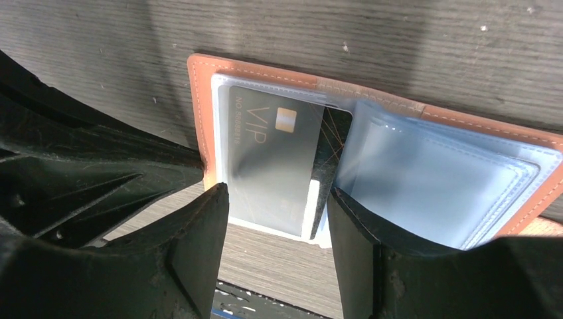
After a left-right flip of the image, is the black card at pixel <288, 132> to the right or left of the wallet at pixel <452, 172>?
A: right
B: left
A
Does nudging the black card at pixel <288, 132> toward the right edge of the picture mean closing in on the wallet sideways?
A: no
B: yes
B
